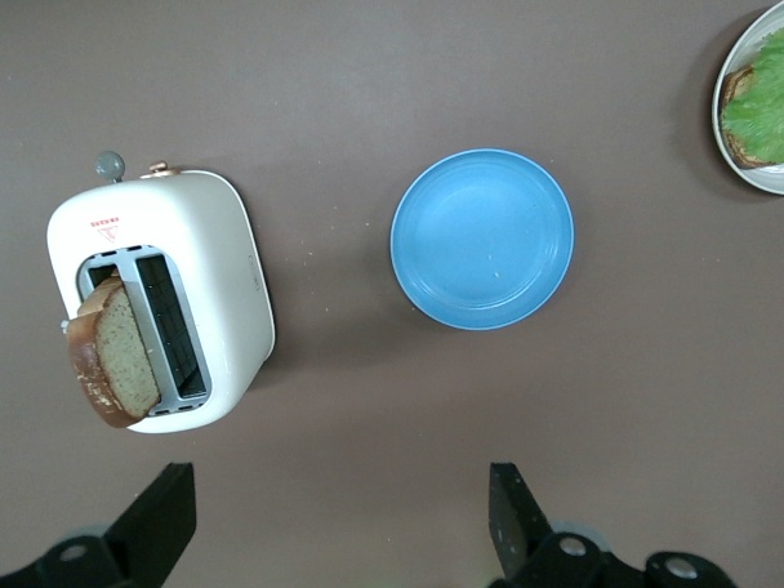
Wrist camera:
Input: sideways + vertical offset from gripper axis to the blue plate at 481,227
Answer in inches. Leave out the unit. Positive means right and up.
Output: 5.0, 3.5
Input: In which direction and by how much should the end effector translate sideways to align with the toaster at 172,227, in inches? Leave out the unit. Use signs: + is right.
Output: -6.0
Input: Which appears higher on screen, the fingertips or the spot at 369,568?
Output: the fingertips
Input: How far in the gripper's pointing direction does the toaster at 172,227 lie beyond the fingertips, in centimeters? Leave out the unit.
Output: 24.4
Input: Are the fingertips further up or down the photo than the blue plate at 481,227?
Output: down
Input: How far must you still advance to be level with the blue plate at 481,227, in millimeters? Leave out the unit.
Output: 396
